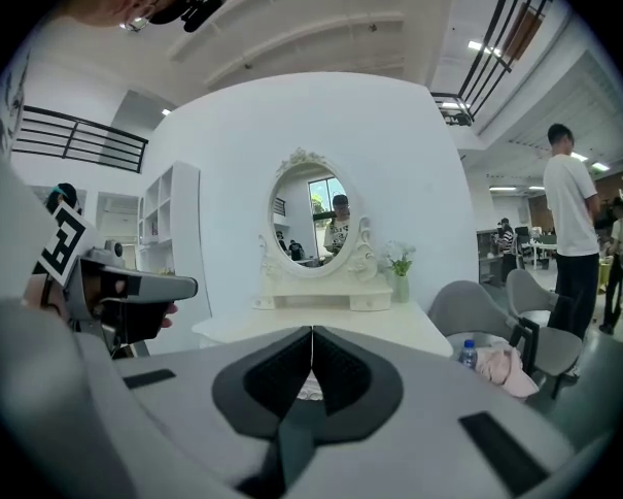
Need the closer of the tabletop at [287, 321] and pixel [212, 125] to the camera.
The tabletop at [287, 321]
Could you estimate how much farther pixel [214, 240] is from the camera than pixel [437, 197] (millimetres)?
460 mm
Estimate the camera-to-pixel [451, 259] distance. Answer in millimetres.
645 mm
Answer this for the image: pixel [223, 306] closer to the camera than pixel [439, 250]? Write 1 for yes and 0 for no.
0
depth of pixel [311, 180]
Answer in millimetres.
840 mm
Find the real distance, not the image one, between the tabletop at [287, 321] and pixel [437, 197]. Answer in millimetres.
944 mm
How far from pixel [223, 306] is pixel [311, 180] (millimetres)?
1144 mm
